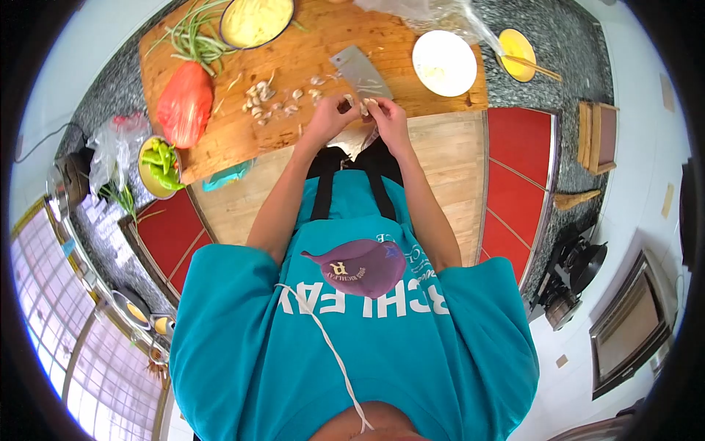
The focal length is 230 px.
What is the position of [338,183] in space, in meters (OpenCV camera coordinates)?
(-0.033, -0.069, 0.477)

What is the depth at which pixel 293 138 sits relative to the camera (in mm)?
528

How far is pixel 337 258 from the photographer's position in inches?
12.06

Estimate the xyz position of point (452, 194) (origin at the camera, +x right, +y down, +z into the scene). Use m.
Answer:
(0.699, -0.150, 1.478)

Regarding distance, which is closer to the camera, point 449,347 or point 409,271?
point 449,347

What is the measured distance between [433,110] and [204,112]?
1.887 ft

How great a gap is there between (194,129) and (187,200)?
1.104 meters

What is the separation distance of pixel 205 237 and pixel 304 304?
1.497 m

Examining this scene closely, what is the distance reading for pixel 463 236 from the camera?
1606 mm

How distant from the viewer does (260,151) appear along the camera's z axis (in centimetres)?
53.4

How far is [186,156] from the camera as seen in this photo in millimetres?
502

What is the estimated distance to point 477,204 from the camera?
1497 millimetres

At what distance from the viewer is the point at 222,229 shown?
147.6 cm

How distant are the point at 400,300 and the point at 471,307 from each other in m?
0.102

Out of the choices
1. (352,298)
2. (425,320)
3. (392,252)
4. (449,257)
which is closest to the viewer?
(425,320)

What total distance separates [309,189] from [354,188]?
0.101 meters

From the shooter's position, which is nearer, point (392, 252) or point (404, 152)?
point (392, 252)

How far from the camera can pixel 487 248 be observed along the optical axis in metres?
1.561

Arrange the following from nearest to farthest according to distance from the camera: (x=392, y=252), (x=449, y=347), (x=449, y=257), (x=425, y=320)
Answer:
(x=449, y=347), (x=425, y=320), (x=392, y=252), (x=449, y=257)

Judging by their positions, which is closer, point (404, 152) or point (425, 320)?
point (425, 320)

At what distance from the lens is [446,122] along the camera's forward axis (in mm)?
1218

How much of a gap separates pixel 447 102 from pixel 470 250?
4.808 feet

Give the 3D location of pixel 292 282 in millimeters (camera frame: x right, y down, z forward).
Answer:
(-77, 84, 269)
